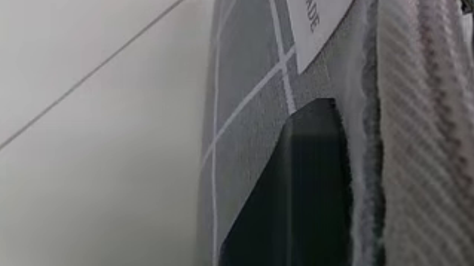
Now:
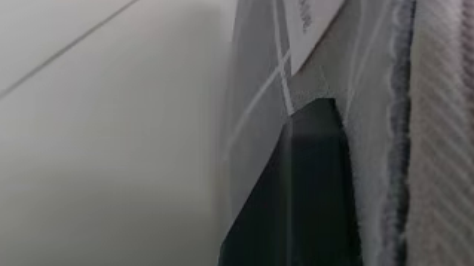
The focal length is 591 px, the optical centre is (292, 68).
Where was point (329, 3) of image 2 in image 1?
moved
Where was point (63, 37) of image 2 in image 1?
[177, 1]
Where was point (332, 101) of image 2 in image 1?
on the gripper
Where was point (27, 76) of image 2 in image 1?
[148, 36]
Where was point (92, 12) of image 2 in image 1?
out of view
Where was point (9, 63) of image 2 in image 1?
[133, 26]
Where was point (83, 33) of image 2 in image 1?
out of view
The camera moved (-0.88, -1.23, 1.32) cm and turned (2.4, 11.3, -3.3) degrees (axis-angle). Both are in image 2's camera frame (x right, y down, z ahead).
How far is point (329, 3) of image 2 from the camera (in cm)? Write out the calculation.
Same point in image 1: it moved, so can't triangulate
Depth by eye ≈ 10.9 cm
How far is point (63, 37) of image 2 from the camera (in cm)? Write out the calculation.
Same point in image 1: (177, 1)
Lens distortion: small
Corrected for the turn = (177, 1) rotated by (-2.4, -11.3, 3.3) degrees = (54, 12)
Disparity in y = 12 - 37 = -25 px
Pixels from centre = 12 - 68 = -56 px
Depth = (focal length * move down - pixels from centre * move ahead) / disparity = (591 * (-1.23) - (-56) * 1.32) / (-25) = (-726.93 - (-73.92)) / (-25) = -653.01 / (-25) = 26.1 cm
